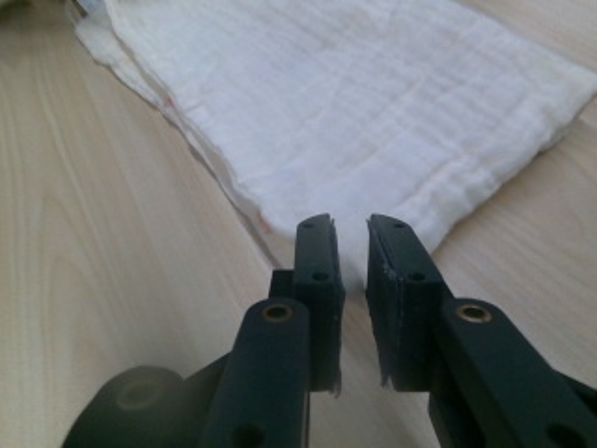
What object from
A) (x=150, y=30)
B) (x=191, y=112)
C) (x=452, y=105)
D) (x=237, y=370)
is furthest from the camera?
(x=150, y=30)

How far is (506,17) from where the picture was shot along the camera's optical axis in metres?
0.199

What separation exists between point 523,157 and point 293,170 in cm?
8.6

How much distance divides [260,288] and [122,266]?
0.199 ft

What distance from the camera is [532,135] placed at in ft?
0.479

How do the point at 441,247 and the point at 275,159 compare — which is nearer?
the point at 441,247

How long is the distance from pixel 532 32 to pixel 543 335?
150 millimetres

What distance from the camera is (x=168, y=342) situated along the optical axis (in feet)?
0.466

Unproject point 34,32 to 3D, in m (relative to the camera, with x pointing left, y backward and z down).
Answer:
(0.193, -0.302, -0.140)

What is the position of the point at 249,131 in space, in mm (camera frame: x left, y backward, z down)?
(22, -183, -41)

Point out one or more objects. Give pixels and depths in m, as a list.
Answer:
- cloth (368, 92): 0.180 m

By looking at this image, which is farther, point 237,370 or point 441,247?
point 441,247

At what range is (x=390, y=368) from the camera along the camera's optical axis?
0.257ft

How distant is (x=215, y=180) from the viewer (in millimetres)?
179

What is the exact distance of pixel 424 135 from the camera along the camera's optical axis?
0.528ft

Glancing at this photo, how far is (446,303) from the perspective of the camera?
72 millimetres

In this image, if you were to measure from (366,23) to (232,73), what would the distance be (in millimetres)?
73

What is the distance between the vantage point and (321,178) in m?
0.159
